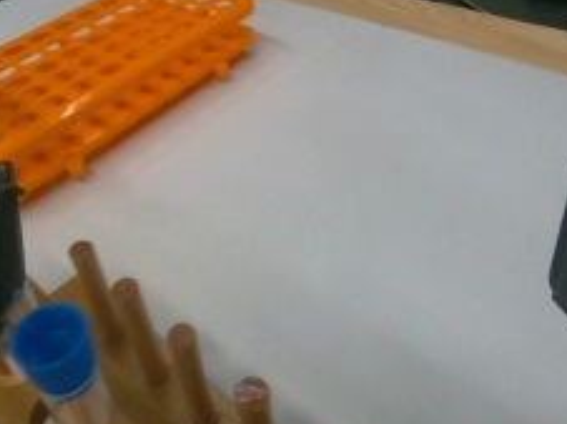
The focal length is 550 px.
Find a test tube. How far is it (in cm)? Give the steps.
Location: (56, 357)
Edges: (37, 387), (96, 367)
Span in pixels = √((96 − 37)² + (387 − 367)²) = 62 px
Actual span ≈ 1.3 cm
Distance = focal length × actual span ÷ span in pixels = 550 × 1.3 ÷ 62 = 11.5 cm
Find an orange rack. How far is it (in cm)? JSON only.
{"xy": [104, 66], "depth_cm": 36.9}
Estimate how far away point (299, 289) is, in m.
0.27
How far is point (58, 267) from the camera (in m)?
0.30
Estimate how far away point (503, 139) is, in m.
0.33
